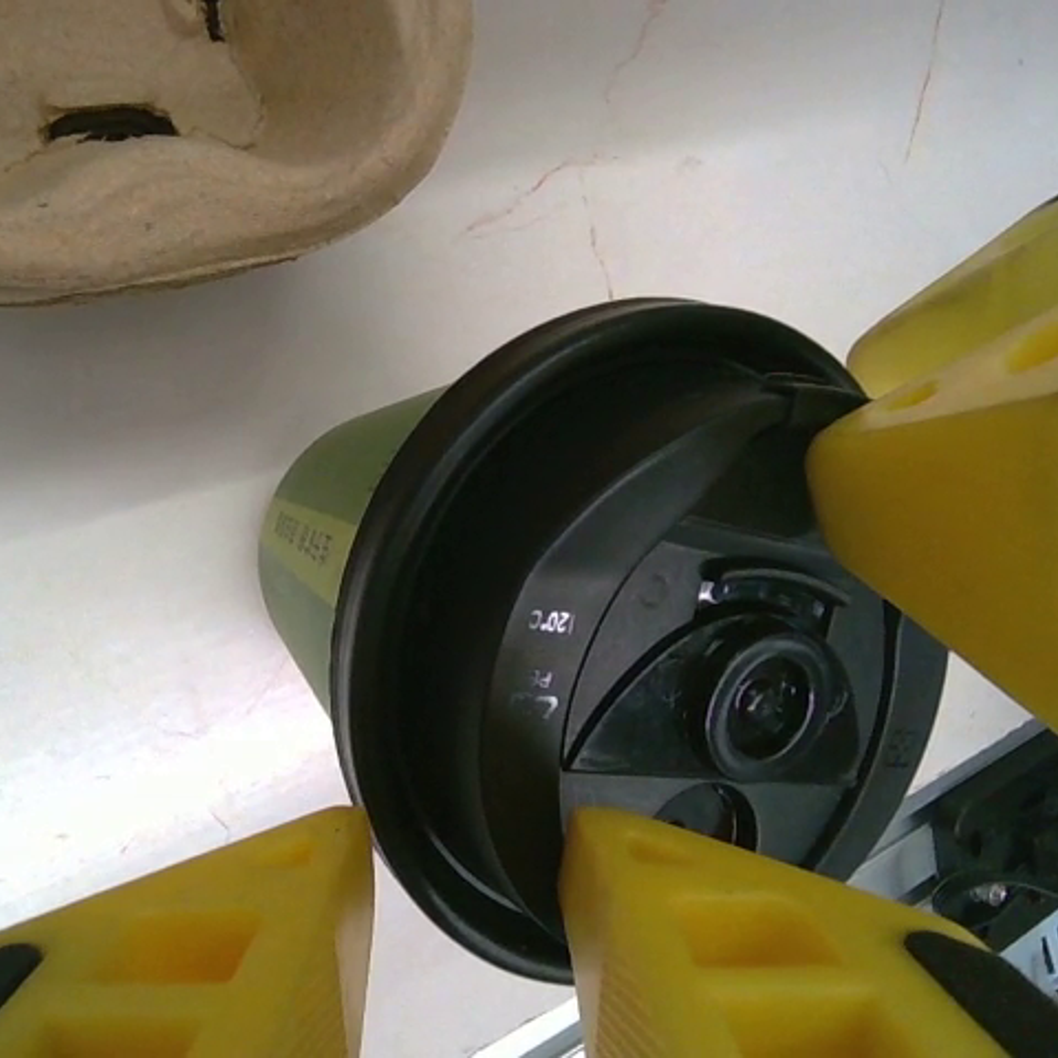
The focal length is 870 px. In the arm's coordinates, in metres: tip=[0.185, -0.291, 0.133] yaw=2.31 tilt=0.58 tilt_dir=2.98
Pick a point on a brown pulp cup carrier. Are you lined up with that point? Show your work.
Brown pulp cup carrier: pixel (20, 153)
Spot straight below the gripper: (470, 850)
Offset right in the picture ≈ -0.039 m
Offset up in the picture ≈ 0.094 m
Picture right, in the arm's axes = (cos(yaw), sin(yaw)) = (cos(2.31), sin(2.31)) = (-0.674, 0.739)
Picture up, in the arm's axes = (-sin(yaw), cos(yaw)) = (-0.739, -0.674)
Move = offset right * picture right + offset up * picture up = -0.039 * (-0.674, 0.739) + 0.094 * (-0.739, -0.674) = (-0.043, -0.092) m
Goal = tip + move = (0.185, -0.291) + (-0.043, -0.092) = (0.142, -0.383) m
Distance to move = sqrt((-0.043)^2 + (-0.092)^2) = 0.102 m
Lined up (within 0.02 m)? 0.102 >= 0.02, so no
